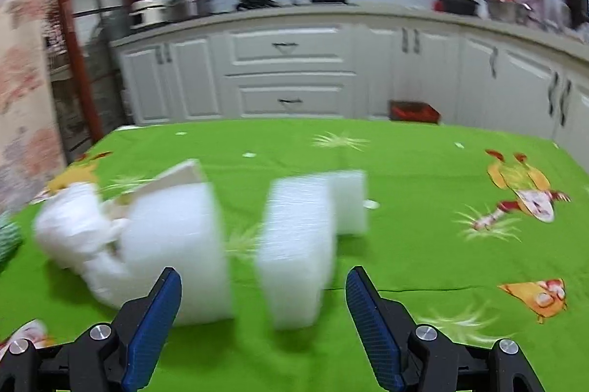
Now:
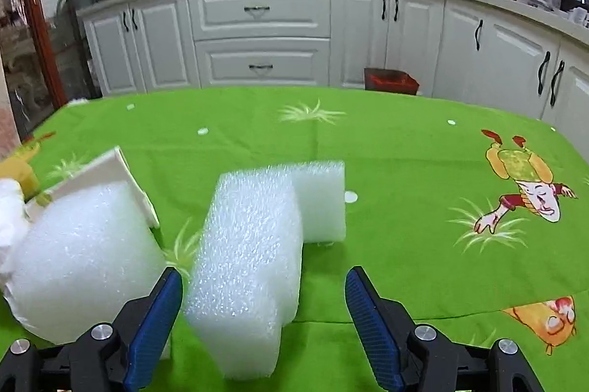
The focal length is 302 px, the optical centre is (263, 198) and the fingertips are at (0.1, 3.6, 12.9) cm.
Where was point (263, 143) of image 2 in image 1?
[300, 164]
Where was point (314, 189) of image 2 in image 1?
[343, 195]
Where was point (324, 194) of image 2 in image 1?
[351, 199]
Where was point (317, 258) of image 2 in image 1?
[346, 245]
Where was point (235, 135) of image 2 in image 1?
[276, 158]
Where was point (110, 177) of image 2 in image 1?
[191, 180]
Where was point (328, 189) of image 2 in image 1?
[353, 194]
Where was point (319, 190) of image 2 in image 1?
[347, 196]
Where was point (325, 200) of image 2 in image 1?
[351, 204]
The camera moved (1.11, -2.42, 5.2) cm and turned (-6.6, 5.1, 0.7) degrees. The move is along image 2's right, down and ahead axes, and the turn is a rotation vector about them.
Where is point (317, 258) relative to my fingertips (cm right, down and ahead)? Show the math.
Same point in image 1: (346, 245)
Lens distortion: small
Corrected for the turn = (346, 245) rotated by (6.6, -5.1, -0.7) degrees = (317, 208)
Shift in y = 208 - 258 = -50 px
Pixels from centre = 208 - 198 = 10 px
Depth = (focal length · move down - pixels from centre · move ahead) / shift = (302 · (-2.42) - 10 · 5.2) / (-50) = (-730.84 - 52) / (-50) = -782.84 / (-50) = 15.7 cm
Right of the camera = (x - centre x) · depth / focal length = (317 - 263) · 15.7 / 302 = 2.8 cm
Down from the camera = (y - centre y) · depth / focal length = (258 - 198) · 15.7 / 302 = 3.1 cm
Offset = (right, down, depth) - fingertips = (2.8, 3.1, 15.7) - (0.1, 3.6, 12.9) = (2.7, -0.5, 2.8) cm
Would the fingertips close on that exact spot? no
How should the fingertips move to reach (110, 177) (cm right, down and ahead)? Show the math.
Same point in image 1: (191, 180)
Lens distortion: too large to triangulate
Estimated depth ≈ 15.4 cm
Right of the camera ≈ -8.7 cm
Down from the camera ≈ -1.2 cm
Offset = (right, down, depth) - fingertips = (-8.7, -1.2, 15.4) - (0.1, 3.6, 12.9) = (-8.8, -4.8, 2.5) cm
Would the fingertips close on that exact spot? no
